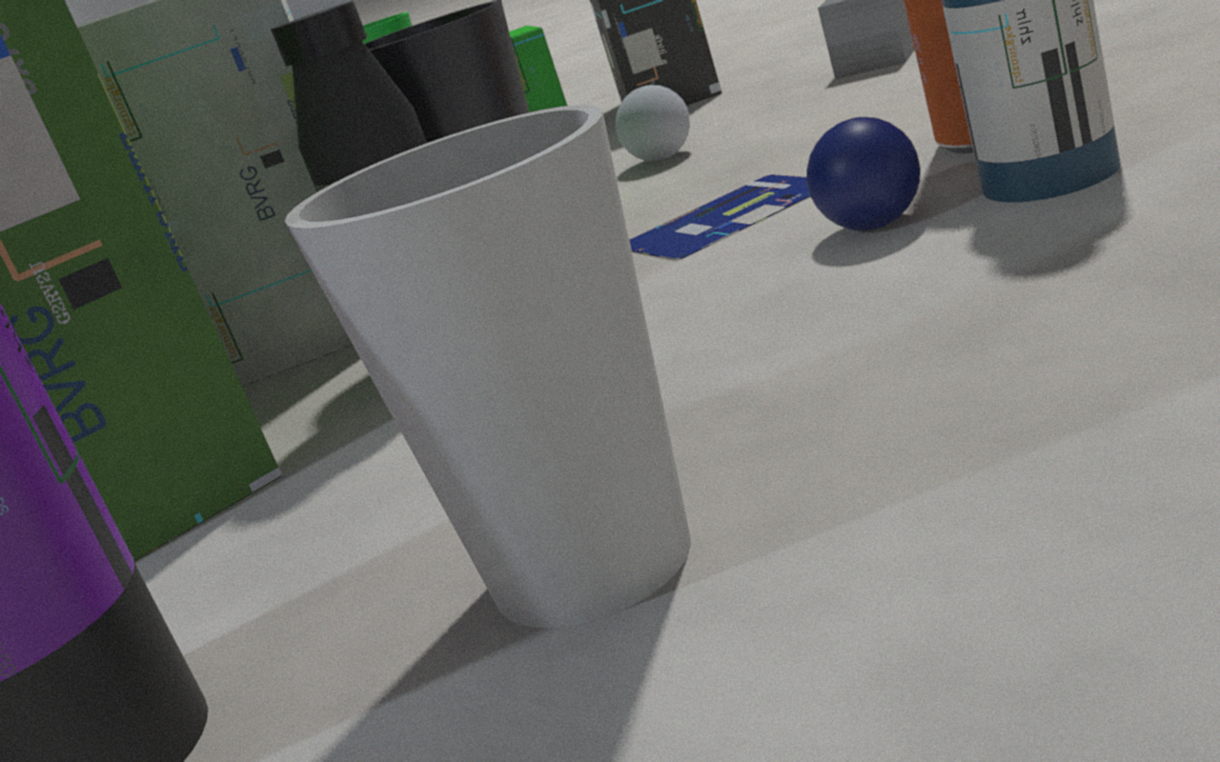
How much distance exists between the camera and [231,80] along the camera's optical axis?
19.57 inches

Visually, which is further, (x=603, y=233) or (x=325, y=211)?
(x=325, y=211)

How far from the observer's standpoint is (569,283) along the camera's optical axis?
0.820 ft

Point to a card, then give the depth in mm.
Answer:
(721, 217), 540 mm

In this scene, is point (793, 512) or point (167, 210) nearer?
point (793, 512)

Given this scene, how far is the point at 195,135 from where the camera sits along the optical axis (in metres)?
0.500

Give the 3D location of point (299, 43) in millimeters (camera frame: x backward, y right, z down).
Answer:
(-424, -104, -113)

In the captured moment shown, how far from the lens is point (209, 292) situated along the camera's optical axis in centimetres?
52.0

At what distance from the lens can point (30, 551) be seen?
9.90 inches

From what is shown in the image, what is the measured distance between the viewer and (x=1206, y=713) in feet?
0.651

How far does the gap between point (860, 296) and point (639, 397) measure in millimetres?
160

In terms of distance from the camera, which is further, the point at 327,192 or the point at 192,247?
the point at 192,247

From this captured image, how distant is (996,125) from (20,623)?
0.338 metres

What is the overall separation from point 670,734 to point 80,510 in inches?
5.17

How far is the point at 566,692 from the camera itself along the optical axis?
0.258m

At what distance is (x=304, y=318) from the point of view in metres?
0.531

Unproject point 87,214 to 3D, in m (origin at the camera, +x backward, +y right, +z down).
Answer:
(-0.375, -0.155, -0.049)
